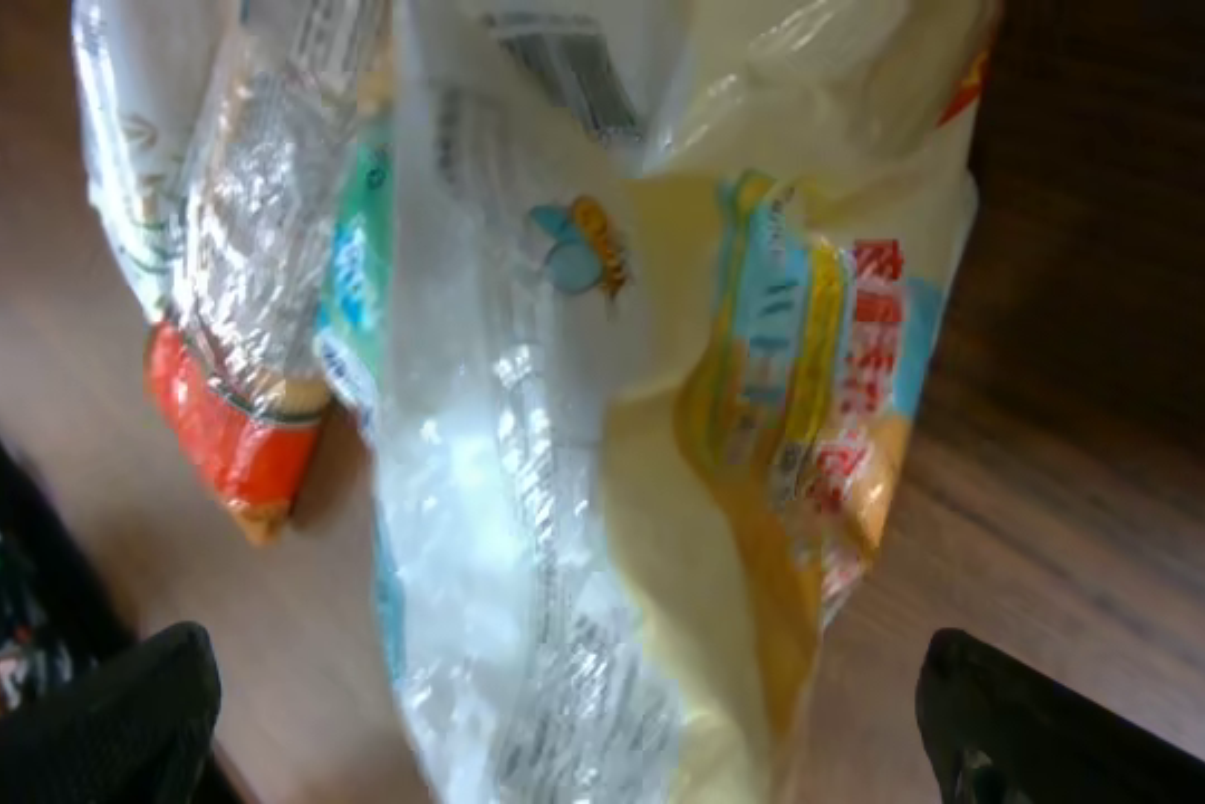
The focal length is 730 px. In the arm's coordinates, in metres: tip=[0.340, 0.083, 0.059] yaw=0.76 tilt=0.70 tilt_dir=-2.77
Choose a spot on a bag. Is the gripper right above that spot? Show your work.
Bag: at (753, 403)
Where the gripper would land: (563, 665)
Gap right in the picture: about 0.012 m
Gap up in the picture: about 0.033 m
Picture right, in the arm's axes = (cos(yaw), sin(yaw)) = (cos(0.76), sin(0.76)) = (0.725, 0.689)
Picture up, in the arm's axes = (-sin(yaw), cos(yaw)) = (-0.689, 0.725)
Move = gap right * picture right + gap up * picture up = 0.012 * (0.725, 0.689) + 0.033 * (-0.689, 0.725) = (-0.014, 0.032) m
Goal = tip + move = (0.340, 0.083) + (-0.014, 0.032) = (0.326, 0.115) m
Distance to move = sqrt((-0.014)^2 + 0.032^2) = 0.035 m
Lined up (within 0.02 m)? 0.035 >= 0.02, so no
